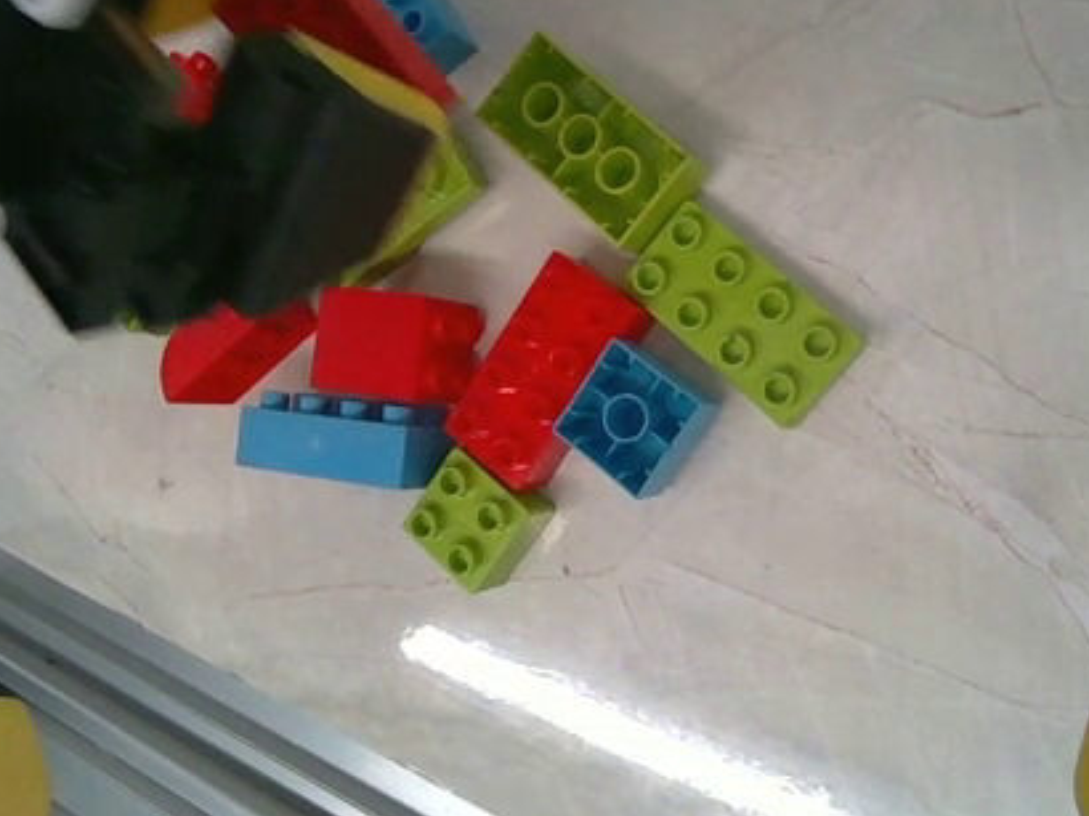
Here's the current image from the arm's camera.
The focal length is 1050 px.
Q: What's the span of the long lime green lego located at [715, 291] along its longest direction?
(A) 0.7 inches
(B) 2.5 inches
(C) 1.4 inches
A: (B)
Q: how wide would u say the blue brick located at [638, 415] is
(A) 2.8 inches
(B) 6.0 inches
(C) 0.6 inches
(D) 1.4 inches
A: (D)
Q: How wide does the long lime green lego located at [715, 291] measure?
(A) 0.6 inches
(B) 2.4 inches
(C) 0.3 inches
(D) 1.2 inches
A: (D)
